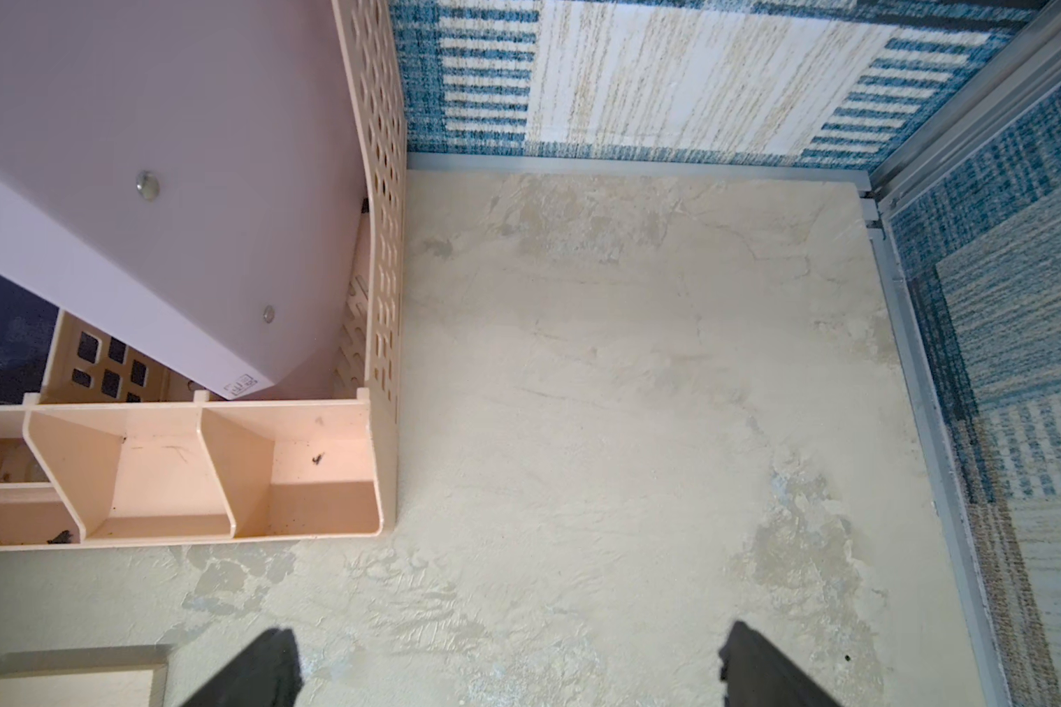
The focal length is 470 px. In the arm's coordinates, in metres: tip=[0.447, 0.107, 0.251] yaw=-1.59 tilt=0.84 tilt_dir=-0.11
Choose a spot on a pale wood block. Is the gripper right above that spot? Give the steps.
Pale wood block: at (73, 702)
Where the gripper would land: (475, 620)
Offset right in the image ≈ -0.227 m
Offset up in the image ≈ -0.041 m
Image right, in the arm's axes = (cos(yaw), sin(yaw)) = (cos(-1.59), sin(-1.59)) = (-0.019, -1.000)
Image up, in the arm's axes = (-sin(yaw), cos(yaw)) = (1.000, -0.019)
Move = offset right · image right + offset up · image up = -0.227 · (-0.019, -1.000) + (-0.041) · (1.000, -0.019) = (-0.037, 0.228) m
New position = tip + move = (0.447, 0.107) + (-0.037, 0.228) = (0.410, 0.335) m
Distance to move = √((-0.037)² + 0.228²) = 0.231 m
Lined up (within 0.02 m)? 0.231 ≥ 0.02, so no
